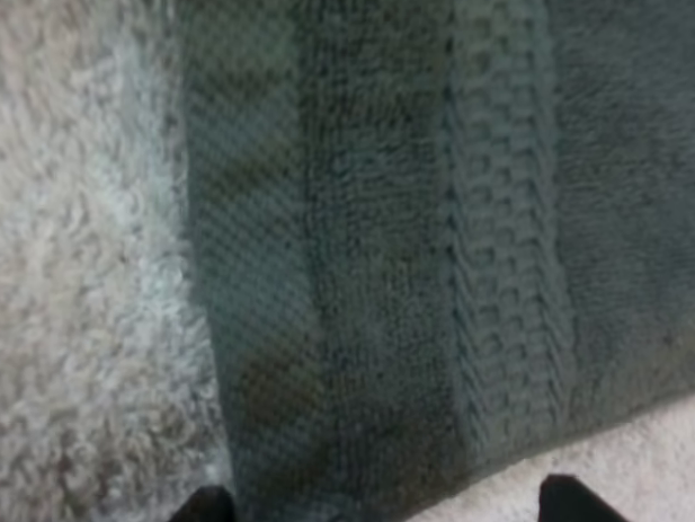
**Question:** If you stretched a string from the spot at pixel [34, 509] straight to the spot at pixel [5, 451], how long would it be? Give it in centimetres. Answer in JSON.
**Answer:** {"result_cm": 1.0}

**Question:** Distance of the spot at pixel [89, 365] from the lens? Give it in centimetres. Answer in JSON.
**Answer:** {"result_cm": 10.2}

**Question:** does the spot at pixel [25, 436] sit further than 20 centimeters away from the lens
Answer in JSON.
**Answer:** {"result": false}

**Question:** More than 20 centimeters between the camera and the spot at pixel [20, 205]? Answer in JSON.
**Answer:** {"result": false}

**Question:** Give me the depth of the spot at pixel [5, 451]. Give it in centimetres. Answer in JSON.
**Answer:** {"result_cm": 9.8}

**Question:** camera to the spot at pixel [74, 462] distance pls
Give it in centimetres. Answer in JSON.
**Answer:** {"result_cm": 10.3}

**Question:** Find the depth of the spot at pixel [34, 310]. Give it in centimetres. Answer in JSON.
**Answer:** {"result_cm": 9.6}

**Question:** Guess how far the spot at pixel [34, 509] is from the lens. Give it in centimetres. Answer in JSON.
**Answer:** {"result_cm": 10.1}

